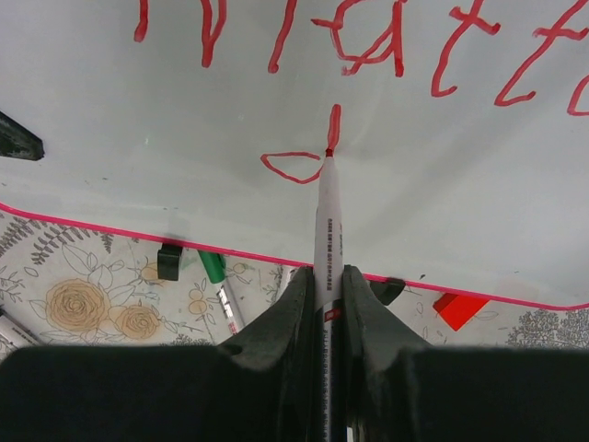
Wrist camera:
How far is the spot at pixel <219, 37> from me, looking through this camera (cm)? -> around 13.9cm
Camera-to-spot at pixel <155, 162> range (cm)? -> around 19.9cm
Quick one: depth of the spot at pixel <338, 267> (cm)? -> around 13.2cm
depth of the spot at pixel <52, 265>
I need it in cm. -> around 27.9cm
How far off is the spot at pixel <224, 329> from whoever took this picture (cm)? -> around 30.4cm
Out of the spot at pixel <434, 30> and the spot at pixel <243, 175>, which one is the farther away? -> the spot at pixel <243, 175>
The spot at pixel <224, 329> and the spot at pixel <219, 37>: distance (cm)? -> around 22.0cm
Could you work out the distance between the spot at pixel <434, 30> and the spot at pixel <243, 175> (cm)? -> around 10.9cm
